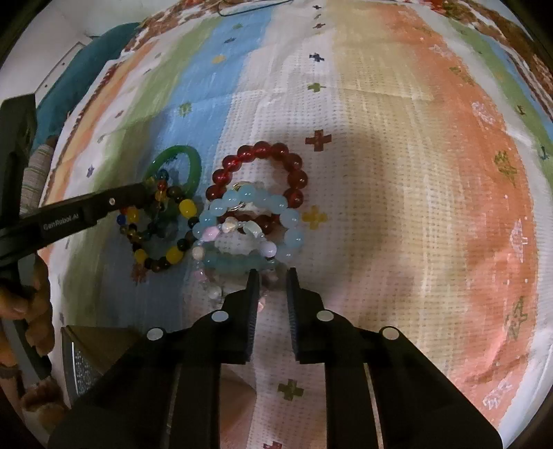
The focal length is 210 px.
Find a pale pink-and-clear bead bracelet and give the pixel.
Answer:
(207, 238)

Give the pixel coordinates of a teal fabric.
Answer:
(86, 69)

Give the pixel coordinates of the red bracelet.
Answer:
[262,152]

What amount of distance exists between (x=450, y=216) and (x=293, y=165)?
0.117 m

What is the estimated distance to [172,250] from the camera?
14.7 centimetres

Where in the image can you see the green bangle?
(195, 166)

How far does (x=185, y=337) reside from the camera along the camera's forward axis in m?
0.065

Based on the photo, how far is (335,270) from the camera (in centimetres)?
11.9

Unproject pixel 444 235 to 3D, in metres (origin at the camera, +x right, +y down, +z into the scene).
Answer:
(0.112, 0.006, 0.108)

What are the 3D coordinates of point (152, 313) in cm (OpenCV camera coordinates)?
(-10.1, 7.2, 14.2)

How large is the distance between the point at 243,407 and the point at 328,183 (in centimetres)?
15.4

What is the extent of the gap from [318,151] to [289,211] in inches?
2.10

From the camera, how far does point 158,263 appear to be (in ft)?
0.485

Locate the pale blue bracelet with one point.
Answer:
[293, 238]

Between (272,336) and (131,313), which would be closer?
(272,336)

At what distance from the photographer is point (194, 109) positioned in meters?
0.192

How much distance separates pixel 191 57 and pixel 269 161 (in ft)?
0.916

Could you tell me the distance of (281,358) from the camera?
0.367ft

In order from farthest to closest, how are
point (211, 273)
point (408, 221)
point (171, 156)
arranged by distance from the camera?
point (171, 156) > point (211, 273) > point (408, 221)

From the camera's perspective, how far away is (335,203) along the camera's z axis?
0.130m

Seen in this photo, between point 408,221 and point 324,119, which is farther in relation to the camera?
point 324,119

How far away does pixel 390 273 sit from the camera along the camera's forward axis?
0.366 ft
